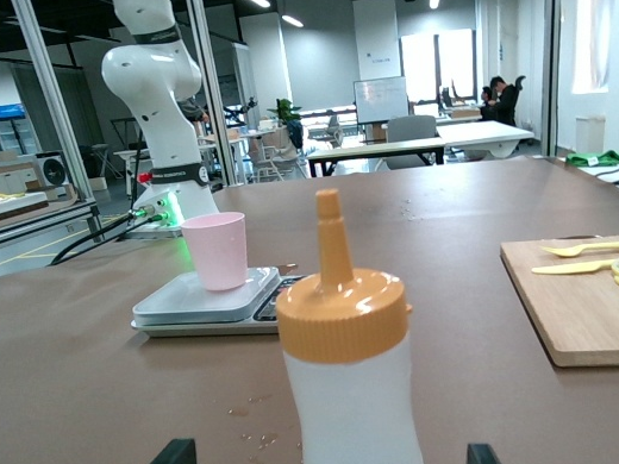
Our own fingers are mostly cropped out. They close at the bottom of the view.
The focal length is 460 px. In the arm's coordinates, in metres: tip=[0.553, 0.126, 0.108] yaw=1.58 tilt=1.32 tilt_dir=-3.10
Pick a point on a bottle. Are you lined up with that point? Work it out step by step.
Bottle: pixel (352, 402)
Where the gripper would land if lowered vertically: below the image
Offset right in the image ≈ 0.007 m
Offset up in the image ≈ 0.018 m
Image right, in the arm's axes = (cos(yaw), sin(yaw)) = (cos(1.58), sin(1.58)) = (-0.009, 1.000)
Image up, in the arm's axes = (-sin(yaw), cos(yaw)) = (-1.000, -0.009)
Move = offset right × image right + offset up × image up = 0.007 × (-0.009, 1.000) + 0.018 × (-1.000, -0.009) = (-0.018, 0.007) m
Goal = tip + move = (0.553, 0.126) + (-0.018, 0.007) = (0.535, 0.133) m
Length of the move = √((-0.018)² + 0.007²) = 0.019 m
Lined up (within 0.02 m)? 0.019 < 0.02, so yes
